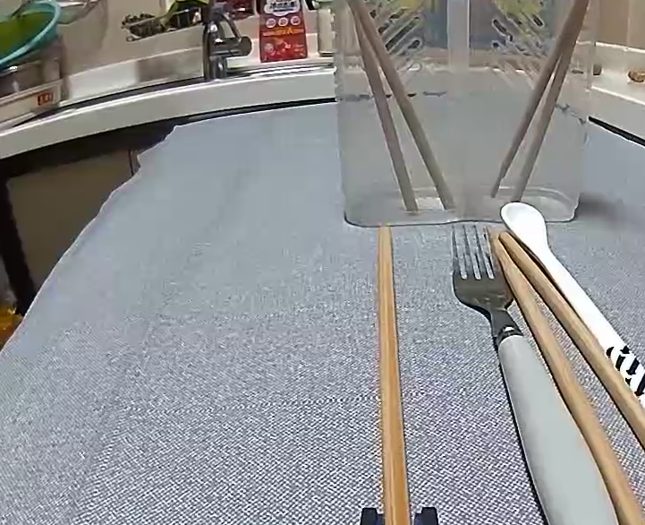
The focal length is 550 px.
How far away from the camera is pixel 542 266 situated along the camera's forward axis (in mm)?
242

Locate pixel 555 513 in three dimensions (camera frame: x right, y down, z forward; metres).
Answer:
(0.056, 0.059, 0.113)

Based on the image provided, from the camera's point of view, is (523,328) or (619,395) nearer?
(619,395)

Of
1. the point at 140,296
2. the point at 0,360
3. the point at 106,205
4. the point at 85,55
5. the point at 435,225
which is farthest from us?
the point at 85,55

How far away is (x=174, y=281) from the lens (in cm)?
27.0

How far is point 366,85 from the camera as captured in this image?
0.289 metres

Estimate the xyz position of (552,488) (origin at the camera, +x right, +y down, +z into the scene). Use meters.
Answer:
(0.057, 0.055, 0.119)

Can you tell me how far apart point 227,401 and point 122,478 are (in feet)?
0.147

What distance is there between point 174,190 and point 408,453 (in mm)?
340

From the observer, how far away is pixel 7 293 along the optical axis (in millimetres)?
795

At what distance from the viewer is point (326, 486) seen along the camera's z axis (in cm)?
13.9

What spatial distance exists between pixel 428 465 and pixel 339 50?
0.731 feet

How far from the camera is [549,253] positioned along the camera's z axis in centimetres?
25.2

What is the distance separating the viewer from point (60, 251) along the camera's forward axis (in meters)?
0.824

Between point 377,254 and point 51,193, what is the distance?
692mm

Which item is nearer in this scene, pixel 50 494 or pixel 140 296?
pixel 50 494

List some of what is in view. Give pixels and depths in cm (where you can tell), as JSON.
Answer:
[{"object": "slim white spoon", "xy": [596, 333], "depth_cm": 18.9}, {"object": "fork", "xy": [535, 414], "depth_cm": 14.3}, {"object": "clear plastic holder", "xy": [462, 90]}, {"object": "grey mat", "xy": [186, 377], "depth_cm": 19.2}]

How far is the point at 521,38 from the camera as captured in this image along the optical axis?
27.4 centimetres
